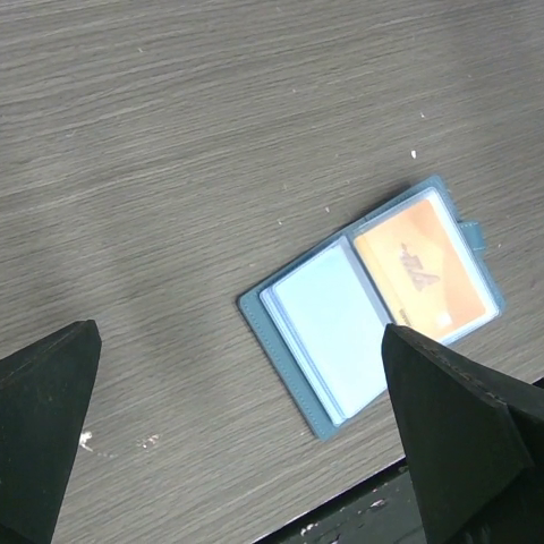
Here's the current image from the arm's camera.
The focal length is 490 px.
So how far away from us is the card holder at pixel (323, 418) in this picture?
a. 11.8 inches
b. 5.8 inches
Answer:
a
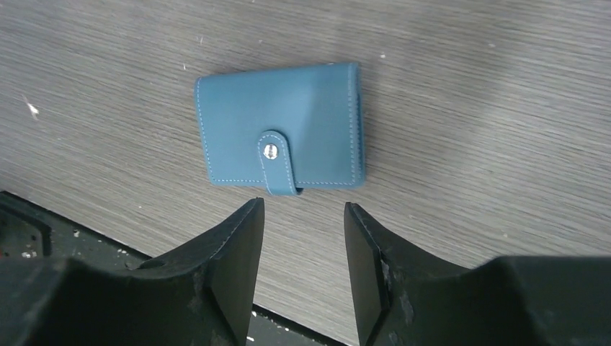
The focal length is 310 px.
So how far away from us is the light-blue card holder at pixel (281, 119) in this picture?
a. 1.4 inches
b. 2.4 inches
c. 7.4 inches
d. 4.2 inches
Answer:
c
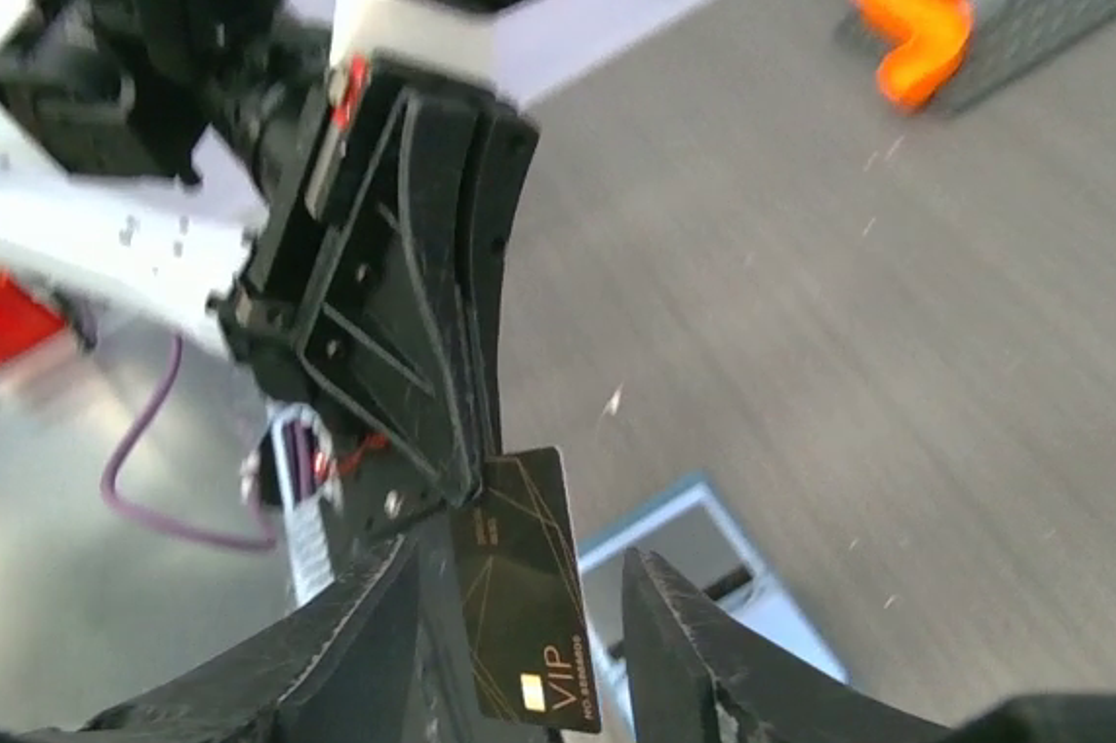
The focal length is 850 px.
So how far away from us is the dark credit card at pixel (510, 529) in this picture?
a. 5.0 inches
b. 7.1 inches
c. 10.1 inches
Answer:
c
